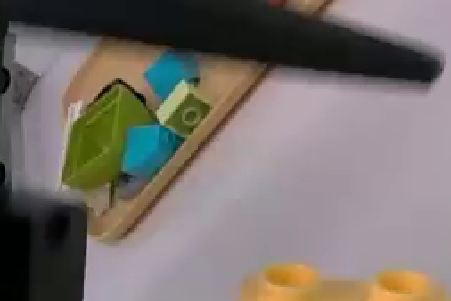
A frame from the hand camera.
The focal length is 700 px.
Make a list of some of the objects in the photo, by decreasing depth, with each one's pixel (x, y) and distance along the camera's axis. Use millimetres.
1. green toy block: [97, 139], 529 mm
2. green toy block: [184, 109], 487 mm
3. blue toy block: [148, 148], 485 mm

